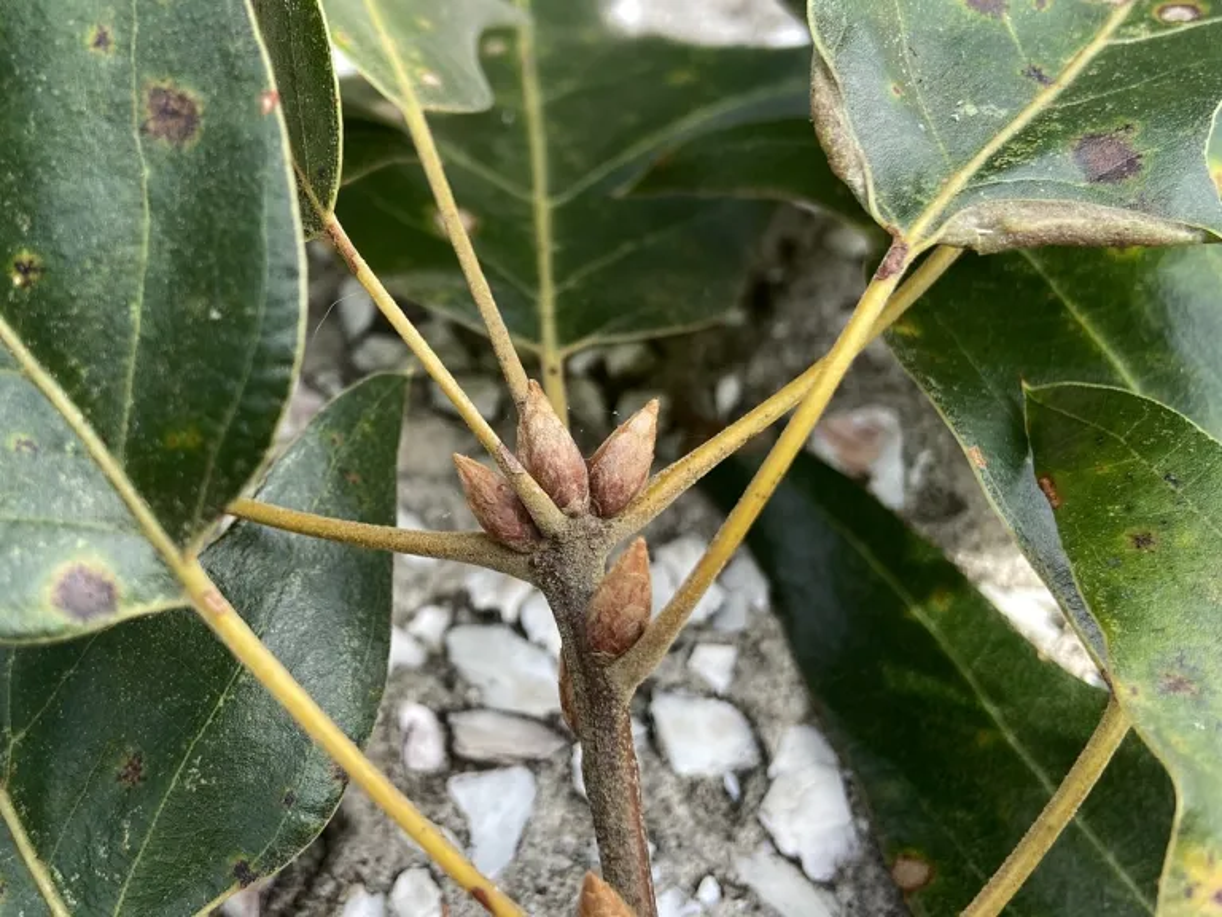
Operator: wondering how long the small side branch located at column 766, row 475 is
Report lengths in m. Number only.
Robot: 0.026
